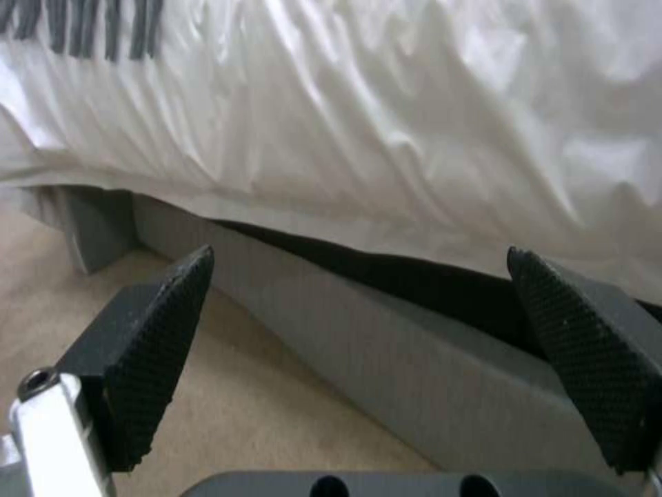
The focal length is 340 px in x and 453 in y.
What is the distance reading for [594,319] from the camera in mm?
87

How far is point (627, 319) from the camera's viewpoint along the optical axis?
0.272 feet

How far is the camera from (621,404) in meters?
0.080

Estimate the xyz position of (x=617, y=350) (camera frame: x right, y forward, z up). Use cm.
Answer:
(6.8, 8.1, -1.8)

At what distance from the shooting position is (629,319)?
0.083m

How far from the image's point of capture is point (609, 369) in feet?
0.275

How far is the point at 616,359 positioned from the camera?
0.267 ft

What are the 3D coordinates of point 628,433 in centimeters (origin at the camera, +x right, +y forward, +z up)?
(6.8, 7.8, -3.2)

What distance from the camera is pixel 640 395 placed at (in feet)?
0.246

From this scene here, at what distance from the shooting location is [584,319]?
0.090 m

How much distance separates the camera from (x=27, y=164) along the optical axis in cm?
44.3
